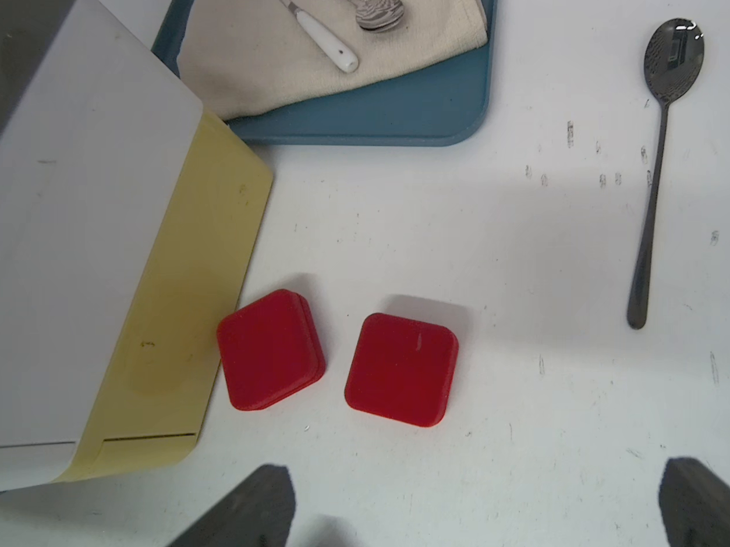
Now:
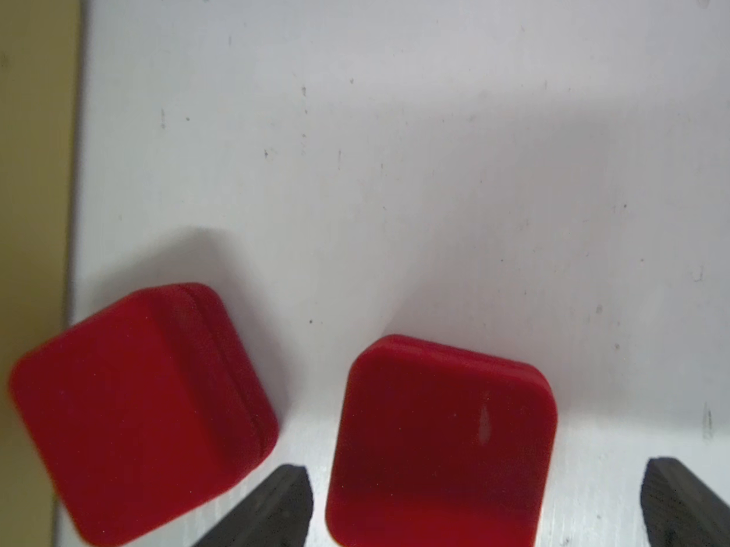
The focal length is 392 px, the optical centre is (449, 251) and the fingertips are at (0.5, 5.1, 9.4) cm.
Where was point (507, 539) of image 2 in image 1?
[429, 399]
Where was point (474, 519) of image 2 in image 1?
[413, 390]
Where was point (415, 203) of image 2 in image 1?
[400, 260]
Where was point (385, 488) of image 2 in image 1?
[372, 373]
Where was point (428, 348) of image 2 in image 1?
[397, 315]
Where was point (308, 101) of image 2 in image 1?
[359, 219]
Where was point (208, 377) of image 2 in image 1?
[300, 328]
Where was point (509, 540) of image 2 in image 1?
[430, 399]
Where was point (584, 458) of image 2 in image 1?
[478, 385]
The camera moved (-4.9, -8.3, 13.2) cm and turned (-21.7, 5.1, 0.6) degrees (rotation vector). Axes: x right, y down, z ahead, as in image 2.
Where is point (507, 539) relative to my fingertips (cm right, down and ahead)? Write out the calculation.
Match in image 1: (429, 399)
Lens distortion: small
Corrected for the turn = (429, 399) rotated by (21.7, -5.1, -0.6) degrees = (397, 245)
Disparity in y = 245 − 539 = -294 px
Pixels from centre = 245 − 251 = -6 px
Depth = (focal length × move down − pixels from centre × move ahead) / disparity = (392 × (-8.3) − (-6) × 13.2) / (-294) = (-3253.6 − (-79.2)) / (-294) = -3174.4 / (-294) = 10.8 cm
Right of the camera ≈ 1.6 cm
Down from the camera ≈ 7.4 cm
From the fingertips = (right, down, depth) − fingertips = (1.6, 7.4, 10.8) − (0.5, 5.1, 9.4) = (1.1, 2.3, 1.4) cm
Would the fingertips close on that exact spot? no
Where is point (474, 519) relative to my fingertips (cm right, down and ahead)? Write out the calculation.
Match in image 1: (413, 390)
Lens distortion: small
Corrected for the turn = (413, 390) rotated by (21.7, -5.1, -0.6) degrees = (381, 237)
Disparity in y = 237 − 519 = -282 px
Pixels from centre = 237 − 251 = -14 px
Depth = (focal length × move down − pixels from centre × move ahead) / disparity = (392 × (-8.3) − (-14) × 13.2) / (-282) = (-3253.6 − (-184.8)) / (-282) = -3068.8 / (-282) = 10.9 cm
Right of the camera ≈ 0.7 cm
Down from the camera ≈ 7.0 cm
From the fingertips = (right, down, depth) − fingertips = (0.7, 7.0, 10.9) − (0.5, 5.1, 9.4) = (0.2, 1.9, 1.5) cm
Would the fingertips close on that exact spot? no
